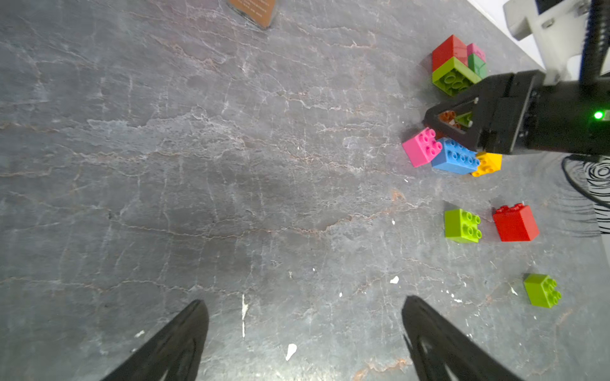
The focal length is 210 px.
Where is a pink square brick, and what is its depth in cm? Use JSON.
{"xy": [422, 147], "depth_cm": 24.3}
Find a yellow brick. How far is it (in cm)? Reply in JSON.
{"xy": [490, 165], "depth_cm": 28.5}
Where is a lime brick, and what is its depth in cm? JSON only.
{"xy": [538, 283], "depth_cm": 29.6}
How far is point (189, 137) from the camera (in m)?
0.159
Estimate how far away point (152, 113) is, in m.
0.152
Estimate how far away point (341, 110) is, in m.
0.228
